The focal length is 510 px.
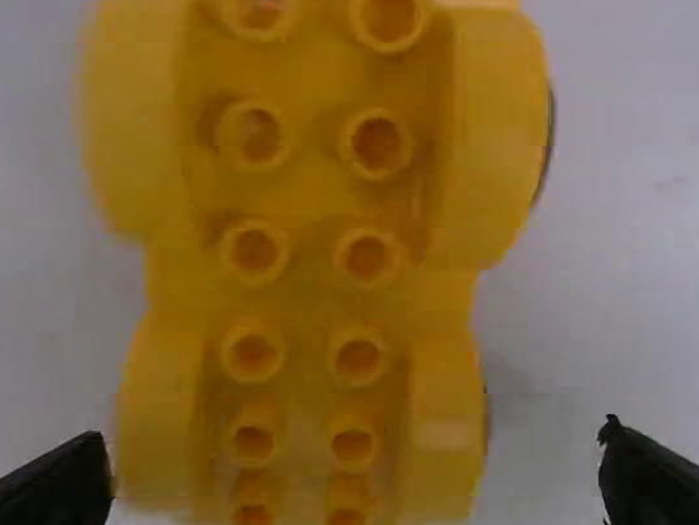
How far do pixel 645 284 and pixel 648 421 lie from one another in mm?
33

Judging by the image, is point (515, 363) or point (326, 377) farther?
point (515, 363)

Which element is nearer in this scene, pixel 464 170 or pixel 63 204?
pixel 464 170

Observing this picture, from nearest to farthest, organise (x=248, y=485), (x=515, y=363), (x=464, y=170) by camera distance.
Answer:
1. (x=464, y=170)
2. (x=248, y=485)
3. (x=515, y=363)

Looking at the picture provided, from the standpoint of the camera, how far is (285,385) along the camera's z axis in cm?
7.8

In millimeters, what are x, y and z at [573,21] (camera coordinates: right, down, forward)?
(37, -40, 83)

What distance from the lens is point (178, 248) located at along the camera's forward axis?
2.75 inches

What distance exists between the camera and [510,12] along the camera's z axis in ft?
0.196

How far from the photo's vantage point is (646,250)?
0.318 ft

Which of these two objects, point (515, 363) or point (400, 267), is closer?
point (400, 267)

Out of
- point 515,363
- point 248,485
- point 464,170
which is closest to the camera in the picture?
point 464,170

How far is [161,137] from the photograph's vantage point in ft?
0.197

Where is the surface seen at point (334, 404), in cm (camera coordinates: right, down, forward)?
(-0.2, 2.2, 7.9)

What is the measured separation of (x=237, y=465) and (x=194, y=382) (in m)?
0.019

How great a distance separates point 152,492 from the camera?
0.074 meters

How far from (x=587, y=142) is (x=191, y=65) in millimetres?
68

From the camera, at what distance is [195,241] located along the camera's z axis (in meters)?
0.068

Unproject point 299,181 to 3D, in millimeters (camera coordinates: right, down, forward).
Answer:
(-7, -11, 68)

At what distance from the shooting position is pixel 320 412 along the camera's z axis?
0.079m

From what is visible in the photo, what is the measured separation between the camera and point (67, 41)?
82mm

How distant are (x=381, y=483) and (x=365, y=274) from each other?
37mm

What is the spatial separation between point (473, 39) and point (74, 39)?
0.212 ft
